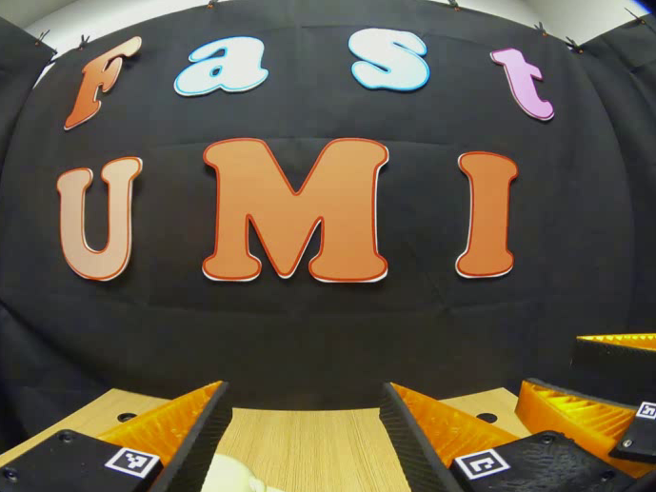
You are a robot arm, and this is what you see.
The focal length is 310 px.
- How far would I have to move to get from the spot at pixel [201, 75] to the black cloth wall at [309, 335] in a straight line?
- 738 millimeters
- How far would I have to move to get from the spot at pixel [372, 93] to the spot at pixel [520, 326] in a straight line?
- 725 millimeters
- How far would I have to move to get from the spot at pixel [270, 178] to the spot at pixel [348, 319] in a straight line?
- 368 millimeters
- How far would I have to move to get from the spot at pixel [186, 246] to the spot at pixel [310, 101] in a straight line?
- 451 millimeters
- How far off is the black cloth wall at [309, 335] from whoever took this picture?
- 632 millimeters
